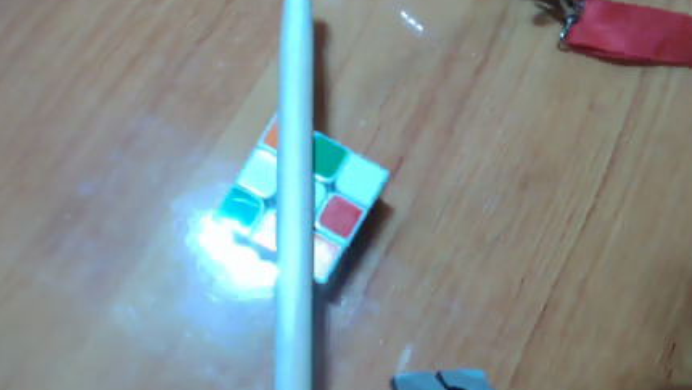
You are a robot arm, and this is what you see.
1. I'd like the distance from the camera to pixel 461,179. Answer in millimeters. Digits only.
354
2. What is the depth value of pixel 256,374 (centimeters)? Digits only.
33
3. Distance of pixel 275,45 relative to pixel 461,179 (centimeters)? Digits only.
11
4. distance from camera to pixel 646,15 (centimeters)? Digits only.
36
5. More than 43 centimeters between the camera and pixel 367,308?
no
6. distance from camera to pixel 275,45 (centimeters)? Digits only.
37
